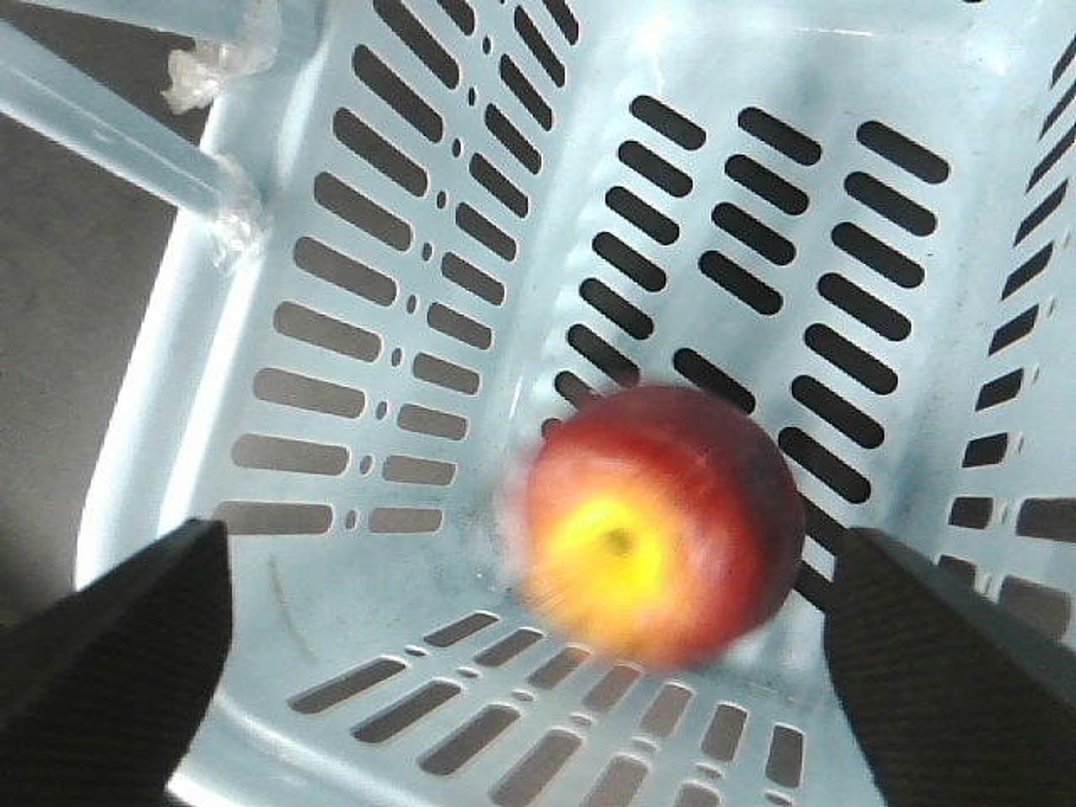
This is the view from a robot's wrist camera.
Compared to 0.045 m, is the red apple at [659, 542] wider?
yes

